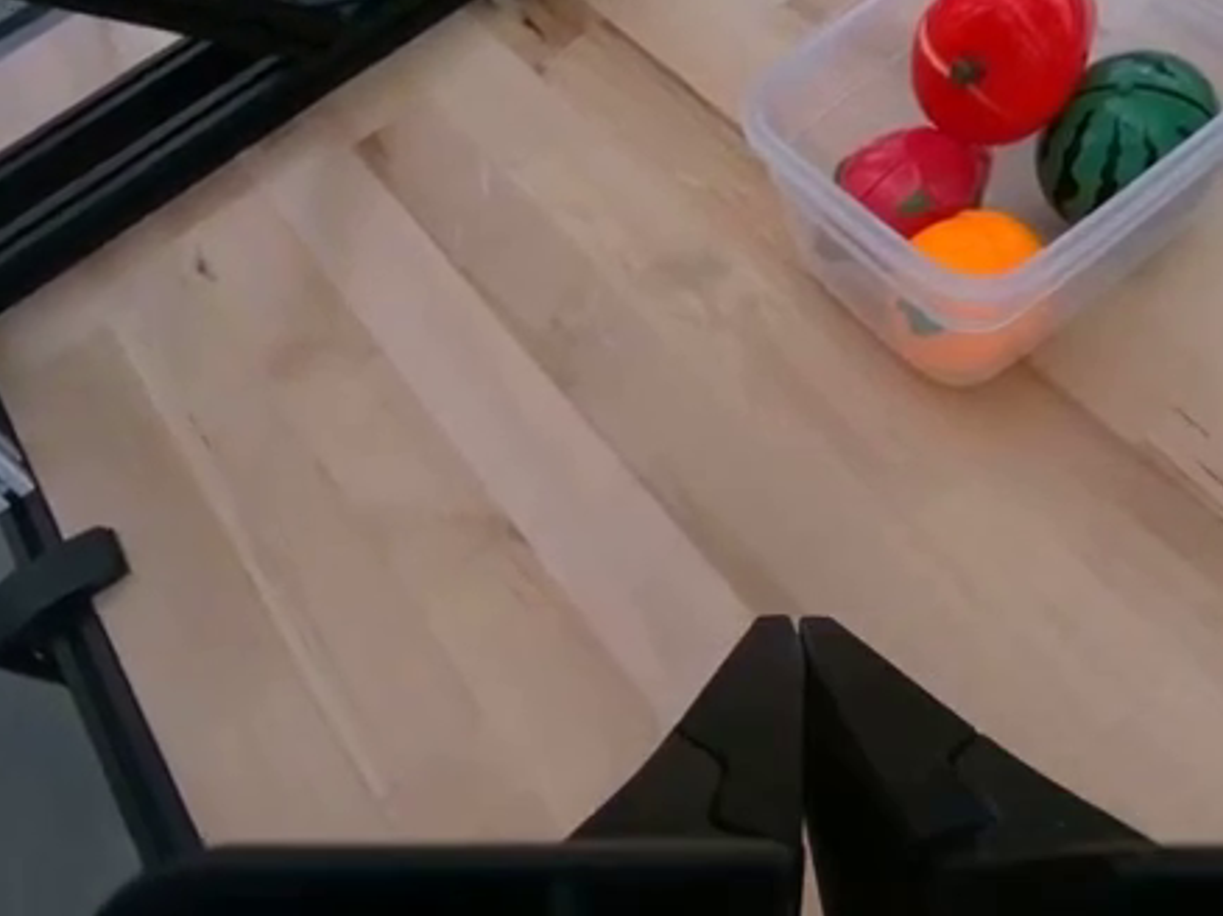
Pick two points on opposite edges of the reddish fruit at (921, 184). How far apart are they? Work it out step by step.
Real span ≈ 3.5 cm
Endpoints: (896, 132), (937, 218)
Span in pixels = sqrt((937 - 896)^2 + (218 - 132)^2) = 95 px
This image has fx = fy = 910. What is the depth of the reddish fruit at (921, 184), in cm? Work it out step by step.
Depth = focal length * real span / span in pixels = 910 * 3.5 / 95 = 33.5 cm
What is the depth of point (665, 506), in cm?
33.4
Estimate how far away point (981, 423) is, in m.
0.33
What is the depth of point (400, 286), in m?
0.40
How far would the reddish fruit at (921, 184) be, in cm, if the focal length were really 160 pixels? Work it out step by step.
Depth = focal length * real span / span in pixels = 160 * 3.5 / 95 = 5.9 cm
